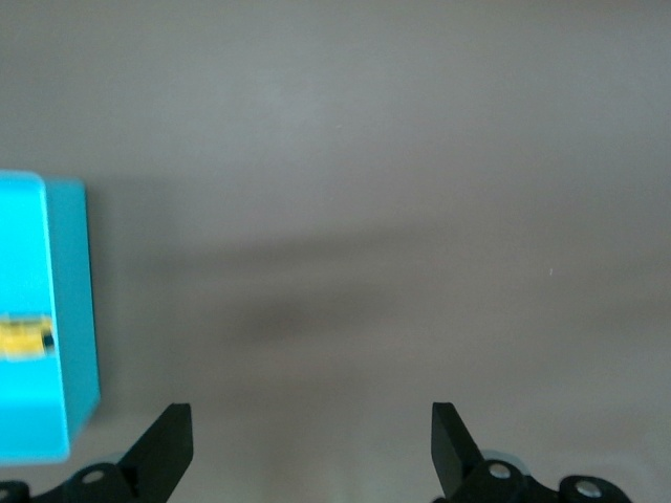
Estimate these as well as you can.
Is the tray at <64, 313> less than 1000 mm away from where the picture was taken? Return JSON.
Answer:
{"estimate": true}
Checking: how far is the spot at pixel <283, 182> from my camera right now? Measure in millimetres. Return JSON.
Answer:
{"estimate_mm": 526}
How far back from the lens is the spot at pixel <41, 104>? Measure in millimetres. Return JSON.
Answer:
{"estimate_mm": 475}
